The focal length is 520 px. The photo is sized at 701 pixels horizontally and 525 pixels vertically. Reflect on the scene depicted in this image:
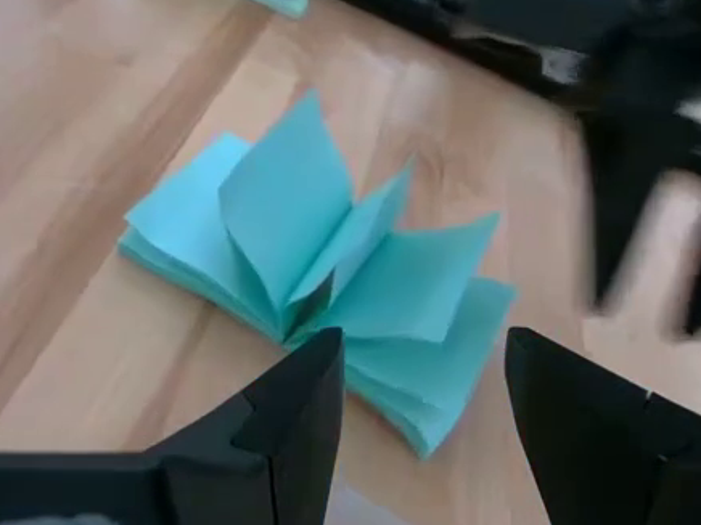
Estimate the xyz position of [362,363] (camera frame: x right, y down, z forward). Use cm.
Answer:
(0.5, 3.9, 20.3)

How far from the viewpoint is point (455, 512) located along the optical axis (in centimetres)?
20.0

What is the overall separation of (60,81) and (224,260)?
0.14 meters

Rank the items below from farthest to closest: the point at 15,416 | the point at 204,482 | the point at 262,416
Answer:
the point at 15,416 → the point at 262,416 → the point at 204,482

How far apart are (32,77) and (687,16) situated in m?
0.27

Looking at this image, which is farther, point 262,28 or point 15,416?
point 262,28

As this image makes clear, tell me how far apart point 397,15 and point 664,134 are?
306 millimetres

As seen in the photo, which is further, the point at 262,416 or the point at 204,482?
the point at 262,416

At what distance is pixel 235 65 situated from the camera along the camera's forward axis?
31.3 cm

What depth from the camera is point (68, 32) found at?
0.28m

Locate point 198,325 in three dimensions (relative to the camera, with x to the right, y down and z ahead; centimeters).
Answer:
(-6.0, 2.5, 20.8)

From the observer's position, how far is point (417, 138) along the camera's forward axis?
0.34 m

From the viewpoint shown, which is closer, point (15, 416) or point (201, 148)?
point (15, 416)

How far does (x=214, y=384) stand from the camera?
197 millimetres

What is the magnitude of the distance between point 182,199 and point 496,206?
19.2 centimetres

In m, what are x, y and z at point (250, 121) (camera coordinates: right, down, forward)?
(-0.055, -0.078, 0.288)

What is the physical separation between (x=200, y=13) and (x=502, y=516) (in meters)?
0.33

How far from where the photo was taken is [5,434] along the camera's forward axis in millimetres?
165

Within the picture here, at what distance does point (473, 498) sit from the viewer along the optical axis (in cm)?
20.5

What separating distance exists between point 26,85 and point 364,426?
22.0 cm

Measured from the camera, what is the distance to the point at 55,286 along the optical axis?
198 millimetres

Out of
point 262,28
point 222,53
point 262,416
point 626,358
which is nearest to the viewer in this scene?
point 262,416

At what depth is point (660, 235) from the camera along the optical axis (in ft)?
1.23
